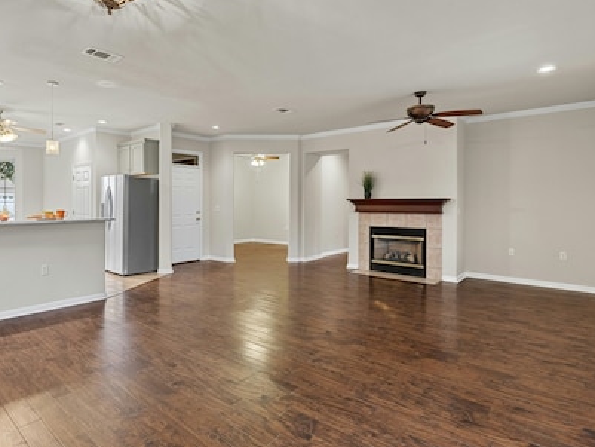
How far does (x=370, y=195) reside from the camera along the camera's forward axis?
7.30m

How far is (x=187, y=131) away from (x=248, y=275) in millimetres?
3079

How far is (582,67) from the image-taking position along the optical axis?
4476 millimetres

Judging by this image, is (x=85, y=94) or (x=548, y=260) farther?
(x=548, y=260)

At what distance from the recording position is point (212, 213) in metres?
8.19

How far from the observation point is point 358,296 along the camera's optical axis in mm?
5501

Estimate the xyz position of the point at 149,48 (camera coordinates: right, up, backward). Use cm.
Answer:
(-134, 158, -322)

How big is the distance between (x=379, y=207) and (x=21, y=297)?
559 cm

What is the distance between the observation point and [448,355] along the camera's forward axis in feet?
11.6

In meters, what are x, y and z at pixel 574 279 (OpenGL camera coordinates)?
(3.82, -0.77, -6.32)

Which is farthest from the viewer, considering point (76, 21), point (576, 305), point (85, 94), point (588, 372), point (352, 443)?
point (576, 305)

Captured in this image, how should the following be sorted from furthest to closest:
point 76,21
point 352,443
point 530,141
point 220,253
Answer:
point 220,253, point 530,141, point 76,21, point 352,443

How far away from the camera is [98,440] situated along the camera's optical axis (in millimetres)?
1989

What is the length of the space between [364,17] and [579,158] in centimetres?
471

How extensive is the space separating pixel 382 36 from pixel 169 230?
465cm

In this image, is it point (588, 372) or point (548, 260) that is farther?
point (548, 260)

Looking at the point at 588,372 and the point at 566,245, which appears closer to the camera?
the point at 588,372

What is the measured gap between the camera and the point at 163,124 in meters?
6.32

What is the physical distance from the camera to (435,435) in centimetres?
236

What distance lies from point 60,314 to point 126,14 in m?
3.25

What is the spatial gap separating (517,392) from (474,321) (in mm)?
1654

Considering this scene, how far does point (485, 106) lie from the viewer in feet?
19.8

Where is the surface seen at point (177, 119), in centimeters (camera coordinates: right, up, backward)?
(-205, 176, -619)
